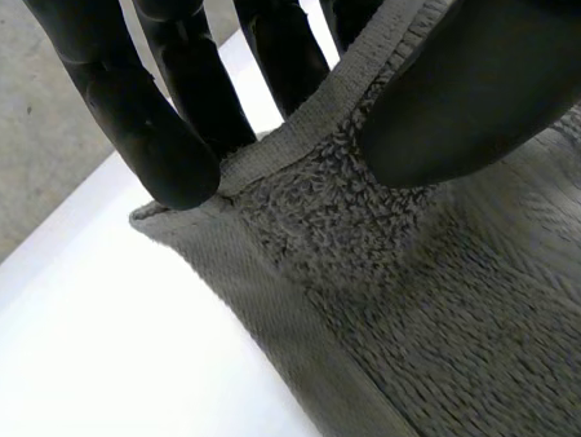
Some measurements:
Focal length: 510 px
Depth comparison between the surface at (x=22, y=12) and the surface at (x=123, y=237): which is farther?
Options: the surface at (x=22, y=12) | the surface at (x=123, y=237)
the surface at (x=22, y=12)

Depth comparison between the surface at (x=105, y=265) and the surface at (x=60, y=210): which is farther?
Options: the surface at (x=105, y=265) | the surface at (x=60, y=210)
the surface at (x=60, y=210)

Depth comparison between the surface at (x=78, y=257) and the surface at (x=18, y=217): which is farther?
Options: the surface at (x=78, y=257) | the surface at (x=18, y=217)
the surface at (x=18, y=217)

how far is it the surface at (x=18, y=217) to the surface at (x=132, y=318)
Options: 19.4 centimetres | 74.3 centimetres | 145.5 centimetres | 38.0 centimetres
38.0 centimetres

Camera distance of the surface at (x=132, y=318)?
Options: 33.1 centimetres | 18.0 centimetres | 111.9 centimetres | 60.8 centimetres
33.1 centimetres

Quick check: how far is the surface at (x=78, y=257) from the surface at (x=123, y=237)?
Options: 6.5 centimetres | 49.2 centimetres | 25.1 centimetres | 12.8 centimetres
6.5 centimetres

